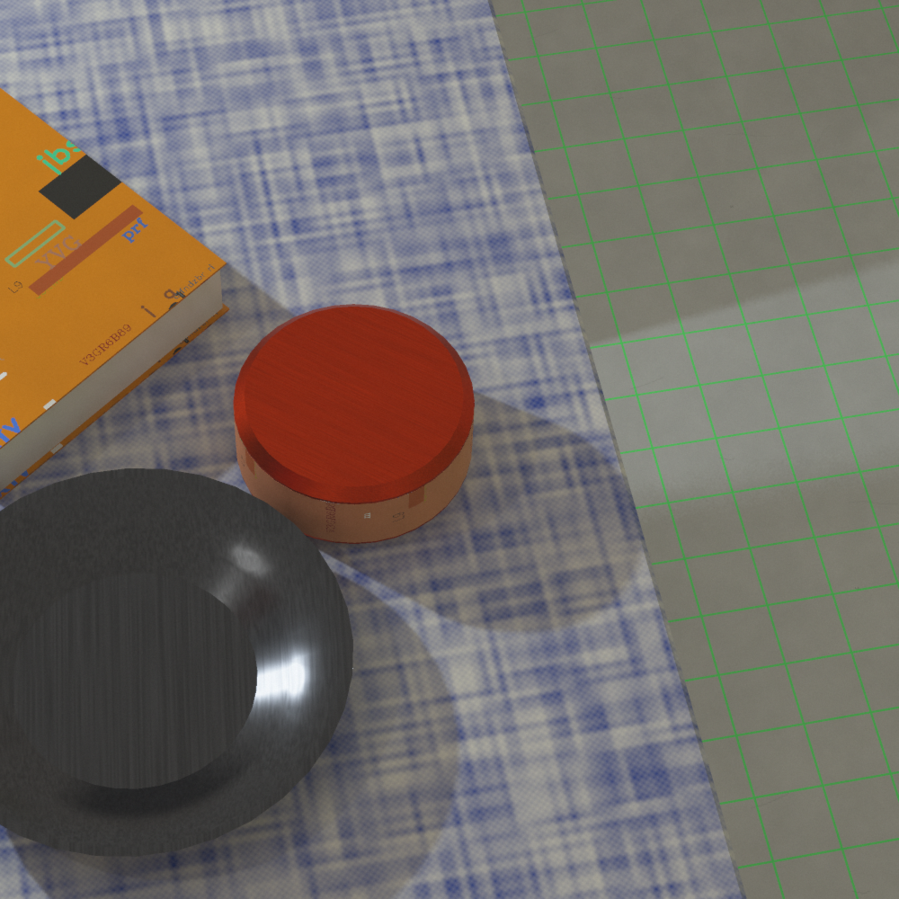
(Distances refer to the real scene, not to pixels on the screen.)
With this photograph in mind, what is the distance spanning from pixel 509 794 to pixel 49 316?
0.241 m

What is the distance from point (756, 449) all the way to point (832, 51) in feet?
1.308

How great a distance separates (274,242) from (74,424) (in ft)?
0.367

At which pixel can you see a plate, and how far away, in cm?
(160, 661), 96.9 cm

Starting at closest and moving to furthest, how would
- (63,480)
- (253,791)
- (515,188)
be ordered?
1. (253,791)
2. (63,480)
3. (515,188)

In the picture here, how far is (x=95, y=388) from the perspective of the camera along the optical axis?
1018 mm

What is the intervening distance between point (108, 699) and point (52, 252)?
175 mm

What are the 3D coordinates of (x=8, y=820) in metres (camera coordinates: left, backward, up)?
(0.143, -0.916, -0.120)

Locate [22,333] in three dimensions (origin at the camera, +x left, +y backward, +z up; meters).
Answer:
(0.153, -1.012, 0.041)

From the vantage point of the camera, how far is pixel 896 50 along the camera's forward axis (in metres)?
2.308

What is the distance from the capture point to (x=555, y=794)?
0.949 meters

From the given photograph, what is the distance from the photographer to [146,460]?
1.019m

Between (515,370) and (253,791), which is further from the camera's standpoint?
(515,370)

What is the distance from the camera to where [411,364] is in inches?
39.45

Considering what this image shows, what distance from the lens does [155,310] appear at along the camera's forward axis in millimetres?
1020

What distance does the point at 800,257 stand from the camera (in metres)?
2.188

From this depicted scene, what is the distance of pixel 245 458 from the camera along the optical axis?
992mm
